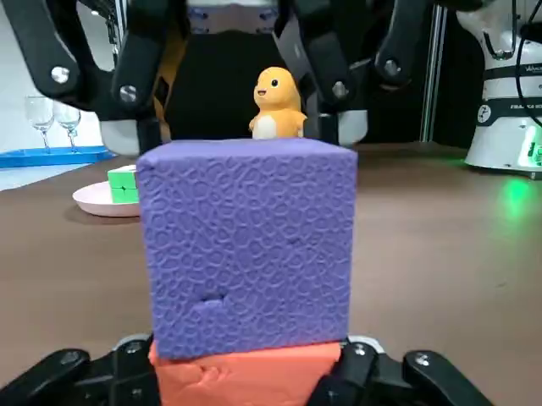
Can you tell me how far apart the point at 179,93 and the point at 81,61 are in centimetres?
124.6

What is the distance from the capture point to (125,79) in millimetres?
109

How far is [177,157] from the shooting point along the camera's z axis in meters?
0.079

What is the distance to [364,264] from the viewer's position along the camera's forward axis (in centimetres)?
29.4

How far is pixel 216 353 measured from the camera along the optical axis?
9.3 cm

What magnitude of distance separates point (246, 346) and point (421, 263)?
24.4 centimetres

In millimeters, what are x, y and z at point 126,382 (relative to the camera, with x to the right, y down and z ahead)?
(-36, 44, 81)

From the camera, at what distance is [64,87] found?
104 millimetres

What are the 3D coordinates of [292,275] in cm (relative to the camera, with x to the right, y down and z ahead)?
(0.5, 1.8, 8.9)

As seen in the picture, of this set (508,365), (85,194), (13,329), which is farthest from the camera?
(85,194)

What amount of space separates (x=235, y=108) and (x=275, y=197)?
1261 mm

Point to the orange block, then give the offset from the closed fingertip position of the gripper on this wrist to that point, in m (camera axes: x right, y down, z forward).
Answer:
[246,377], offset (0.001, -0.001, -0.061)

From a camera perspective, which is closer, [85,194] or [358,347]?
[358,347]

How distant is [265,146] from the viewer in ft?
0.285

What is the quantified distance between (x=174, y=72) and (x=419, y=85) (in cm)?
137.4

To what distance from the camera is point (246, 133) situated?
4.280 ft

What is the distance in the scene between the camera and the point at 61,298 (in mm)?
246

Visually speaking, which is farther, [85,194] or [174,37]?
[85,194]
